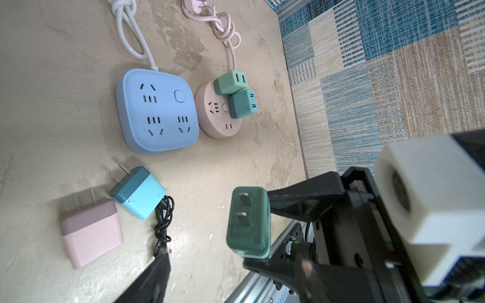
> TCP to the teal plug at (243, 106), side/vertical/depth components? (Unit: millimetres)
Shift 22 millimeters right, 11 millimeters up and 241 millimeters forward.
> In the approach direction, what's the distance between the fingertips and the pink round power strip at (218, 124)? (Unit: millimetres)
Close to 219 millimeters.
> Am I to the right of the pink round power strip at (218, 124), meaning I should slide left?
Yep
